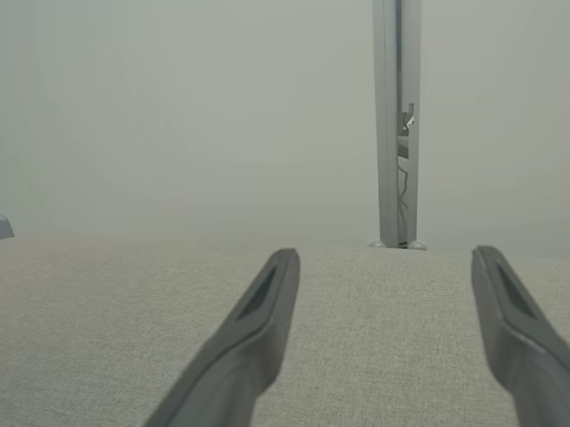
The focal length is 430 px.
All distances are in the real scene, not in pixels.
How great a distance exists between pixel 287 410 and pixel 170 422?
24.2cm

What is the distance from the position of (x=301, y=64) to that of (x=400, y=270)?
0.443 meters

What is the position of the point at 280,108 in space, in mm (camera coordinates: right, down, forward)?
(-9, -191, 783)

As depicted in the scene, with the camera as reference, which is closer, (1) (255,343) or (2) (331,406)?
(1) (255,343)

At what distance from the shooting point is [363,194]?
0.788 meters

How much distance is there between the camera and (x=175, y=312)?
16.48 inches

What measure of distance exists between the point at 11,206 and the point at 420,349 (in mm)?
1127

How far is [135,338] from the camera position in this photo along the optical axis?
388mm

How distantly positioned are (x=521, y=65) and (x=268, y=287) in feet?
2.176

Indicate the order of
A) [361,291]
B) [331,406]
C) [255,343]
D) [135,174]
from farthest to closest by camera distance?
1. [135,174]
2. [361,291]
3. [331,406]
4. [255,343]

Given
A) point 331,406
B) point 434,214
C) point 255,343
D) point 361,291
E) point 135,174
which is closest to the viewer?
point 255,343

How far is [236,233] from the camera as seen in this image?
36.58 inches

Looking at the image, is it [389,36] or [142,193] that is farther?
[142,193]

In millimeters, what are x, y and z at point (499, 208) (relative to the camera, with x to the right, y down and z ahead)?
(373, -6, 697)

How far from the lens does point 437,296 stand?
15.21 inches

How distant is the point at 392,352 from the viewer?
1.059 feet

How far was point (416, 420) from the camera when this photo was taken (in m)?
0.264

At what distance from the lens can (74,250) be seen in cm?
60.8

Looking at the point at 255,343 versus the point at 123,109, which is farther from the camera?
the point at 123,109

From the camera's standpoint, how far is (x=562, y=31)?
0.550 metres

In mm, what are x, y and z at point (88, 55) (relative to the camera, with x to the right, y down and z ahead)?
(-371, -305, 886)

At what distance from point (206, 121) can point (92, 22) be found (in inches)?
10.76

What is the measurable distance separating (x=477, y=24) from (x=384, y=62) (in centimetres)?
15.9
